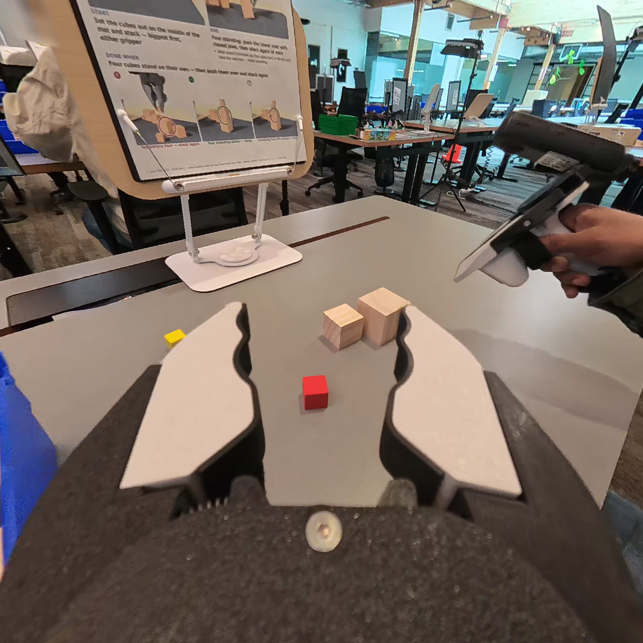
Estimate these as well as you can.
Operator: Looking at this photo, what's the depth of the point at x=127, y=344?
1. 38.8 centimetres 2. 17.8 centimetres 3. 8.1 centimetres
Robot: 1.
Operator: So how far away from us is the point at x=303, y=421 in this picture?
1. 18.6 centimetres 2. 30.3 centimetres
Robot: 2.
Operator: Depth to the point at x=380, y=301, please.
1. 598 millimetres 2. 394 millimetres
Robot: 2.
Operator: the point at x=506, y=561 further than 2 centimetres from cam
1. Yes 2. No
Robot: 1.
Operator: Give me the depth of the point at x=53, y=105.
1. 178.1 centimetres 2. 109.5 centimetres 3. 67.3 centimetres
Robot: 2.
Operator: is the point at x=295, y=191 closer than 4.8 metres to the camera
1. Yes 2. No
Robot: 1.
